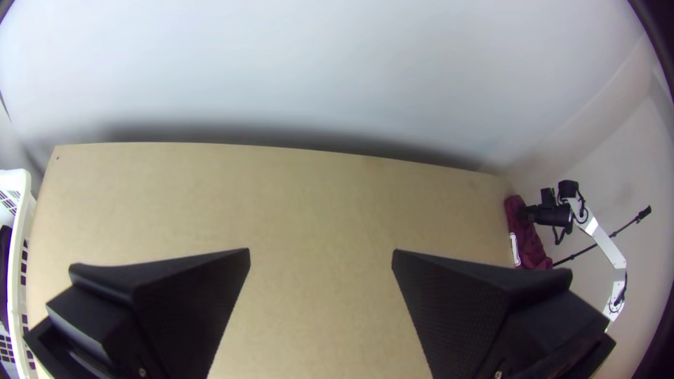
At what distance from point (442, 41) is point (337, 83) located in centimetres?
21.8

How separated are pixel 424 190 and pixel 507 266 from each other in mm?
324

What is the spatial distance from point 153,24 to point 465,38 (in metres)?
0.528

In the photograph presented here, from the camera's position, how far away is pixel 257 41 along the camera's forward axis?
0.311 meters

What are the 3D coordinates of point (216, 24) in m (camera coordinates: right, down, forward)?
(-0.151, -0.248, 0.268)

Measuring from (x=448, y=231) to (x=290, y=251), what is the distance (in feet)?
1.032

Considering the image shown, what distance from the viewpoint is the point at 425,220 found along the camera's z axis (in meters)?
0.417

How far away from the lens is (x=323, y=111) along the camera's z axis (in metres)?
0.476

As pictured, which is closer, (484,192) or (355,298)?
(355,298)

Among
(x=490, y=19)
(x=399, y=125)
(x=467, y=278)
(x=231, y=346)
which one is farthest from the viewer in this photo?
(x=399, y=125)

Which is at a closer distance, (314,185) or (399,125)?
(314,185)

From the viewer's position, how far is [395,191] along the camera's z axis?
1.386 feet

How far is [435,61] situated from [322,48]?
220mm

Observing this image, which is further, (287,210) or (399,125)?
(399,125)

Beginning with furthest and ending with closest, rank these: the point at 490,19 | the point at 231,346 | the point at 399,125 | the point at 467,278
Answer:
the point at 399,125
the point at 490,19
the point at 231,346
the point at 467,278

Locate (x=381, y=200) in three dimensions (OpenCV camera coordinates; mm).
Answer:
(104, 10, 401)

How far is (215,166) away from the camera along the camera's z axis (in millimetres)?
326

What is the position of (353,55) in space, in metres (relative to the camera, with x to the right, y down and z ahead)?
(0.057, -0.236, 0.360)

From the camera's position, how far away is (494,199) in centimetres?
55.7

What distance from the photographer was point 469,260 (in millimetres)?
413

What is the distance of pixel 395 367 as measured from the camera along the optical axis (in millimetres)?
269

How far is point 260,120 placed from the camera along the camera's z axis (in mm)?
469

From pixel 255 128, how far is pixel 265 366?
0.434m
